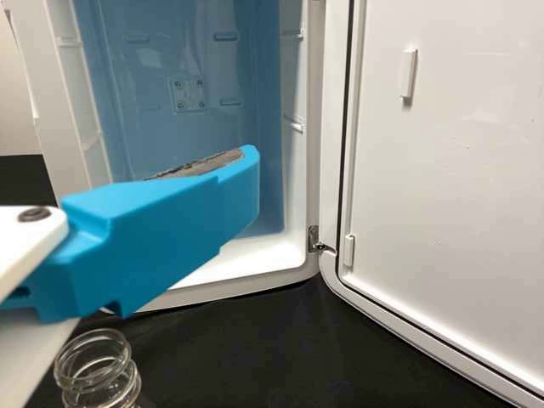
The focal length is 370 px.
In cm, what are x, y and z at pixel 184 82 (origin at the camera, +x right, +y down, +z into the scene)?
(-11.3, -16.5, 50.1)

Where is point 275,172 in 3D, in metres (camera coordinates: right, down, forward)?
(0.010, -0.043, 0.498)

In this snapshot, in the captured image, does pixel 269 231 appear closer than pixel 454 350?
No

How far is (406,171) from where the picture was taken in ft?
1.005

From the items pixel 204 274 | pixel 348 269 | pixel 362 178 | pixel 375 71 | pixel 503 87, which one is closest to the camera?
pixel 503 87

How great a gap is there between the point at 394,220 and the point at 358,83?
12.4 cm

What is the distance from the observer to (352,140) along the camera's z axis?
339 millimetres

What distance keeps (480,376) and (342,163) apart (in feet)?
0.690

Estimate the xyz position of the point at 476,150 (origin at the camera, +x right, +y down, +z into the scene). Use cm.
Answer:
(14.4, -3.8, 25.9)

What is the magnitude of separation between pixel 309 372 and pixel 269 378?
36 mm

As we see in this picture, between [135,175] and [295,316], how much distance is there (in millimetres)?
305

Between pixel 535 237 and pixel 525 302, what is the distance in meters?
0.050

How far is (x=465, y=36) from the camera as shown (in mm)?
246

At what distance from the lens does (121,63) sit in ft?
1.545

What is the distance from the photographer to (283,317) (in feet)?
1.297

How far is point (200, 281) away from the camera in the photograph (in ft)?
1.366

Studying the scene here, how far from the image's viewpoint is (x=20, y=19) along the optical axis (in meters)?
0.284

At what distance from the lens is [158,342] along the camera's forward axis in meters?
0.374

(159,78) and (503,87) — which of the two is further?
(159,78)

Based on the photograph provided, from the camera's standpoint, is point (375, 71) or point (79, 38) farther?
point (79, 38)

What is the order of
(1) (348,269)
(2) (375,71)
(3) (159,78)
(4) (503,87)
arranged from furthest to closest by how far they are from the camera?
(3) (159,78) > (1) (348,269) > (2) (375,71) > (4) (503,87)

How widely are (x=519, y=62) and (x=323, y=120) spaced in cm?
16.6

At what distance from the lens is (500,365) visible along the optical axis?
0.287 metres
